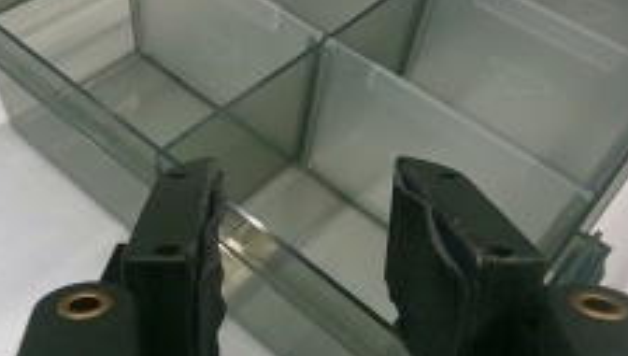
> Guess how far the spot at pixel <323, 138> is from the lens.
15.4 centimeters
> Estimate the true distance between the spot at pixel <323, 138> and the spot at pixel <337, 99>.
1.3 centimeters
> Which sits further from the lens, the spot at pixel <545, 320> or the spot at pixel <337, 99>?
the spot at pixel <337, 99>
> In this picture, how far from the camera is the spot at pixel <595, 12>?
19.5 centimeters
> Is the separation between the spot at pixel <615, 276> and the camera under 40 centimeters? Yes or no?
yes
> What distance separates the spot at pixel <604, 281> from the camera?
15.7 centimeters
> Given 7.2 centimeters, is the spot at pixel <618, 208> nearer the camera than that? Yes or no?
no
